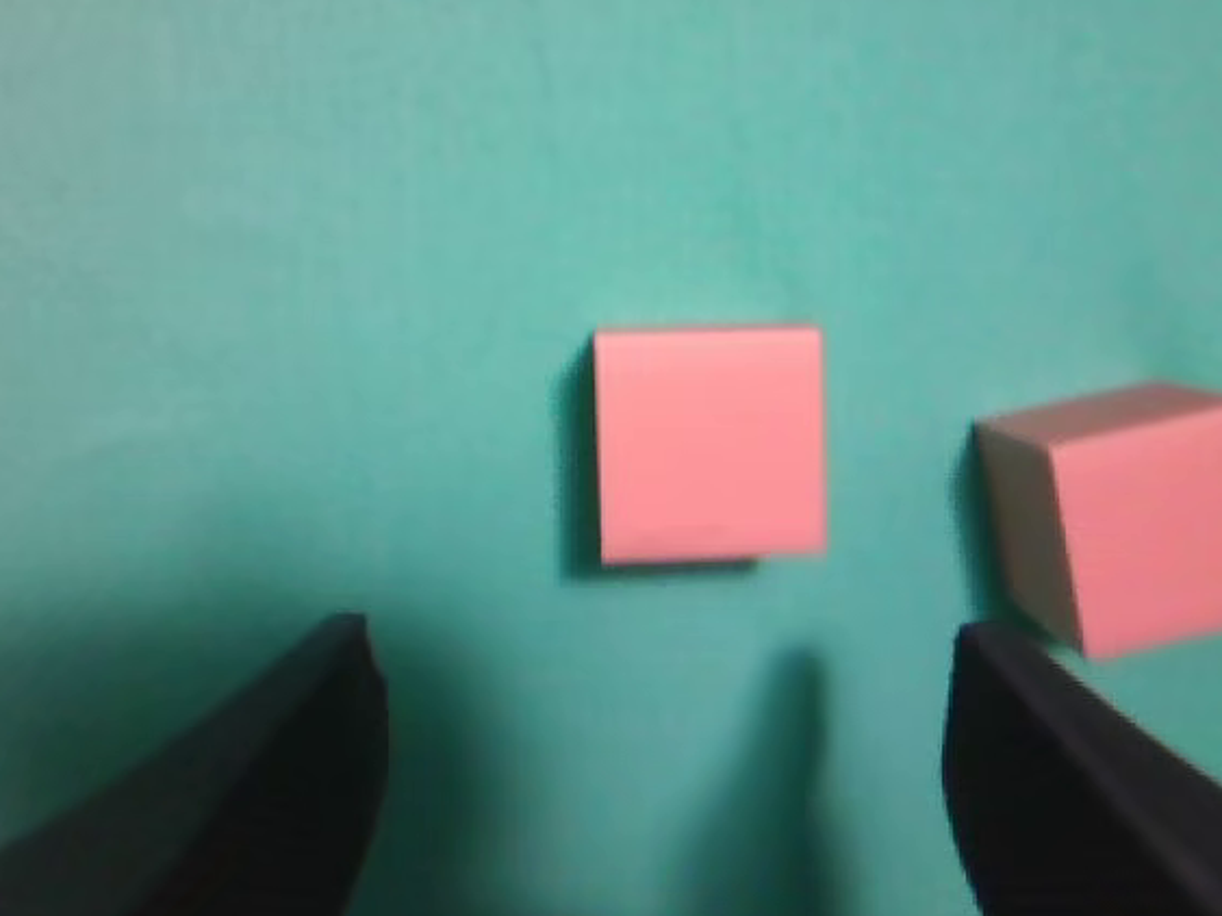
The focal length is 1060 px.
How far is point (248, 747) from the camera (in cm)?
8.7
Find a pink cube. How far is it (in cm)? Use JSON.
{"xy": [1136, 495], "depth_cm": 14.6}
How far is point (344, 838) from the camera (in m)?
0.106
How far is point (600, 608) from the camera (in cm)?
17.1
